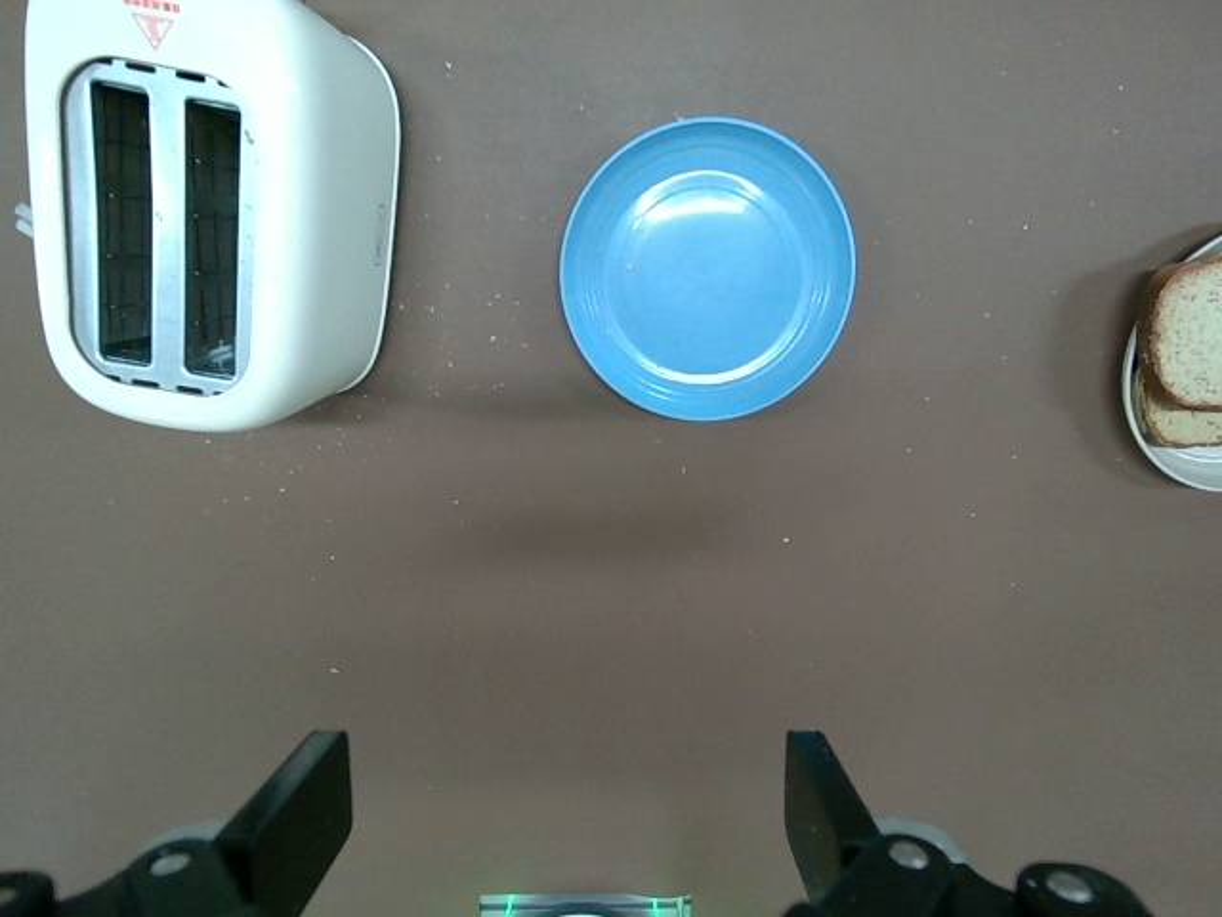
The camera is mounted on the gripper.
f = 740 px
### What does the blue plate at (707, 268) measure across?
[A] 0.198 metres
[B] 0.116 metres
A

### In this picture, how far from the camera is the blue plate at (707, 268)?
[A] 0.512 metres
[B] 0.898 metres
A

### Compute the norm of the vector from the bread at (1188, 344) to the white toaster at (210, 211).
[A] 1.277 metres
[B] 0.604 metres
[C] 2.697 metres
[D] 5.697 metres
B

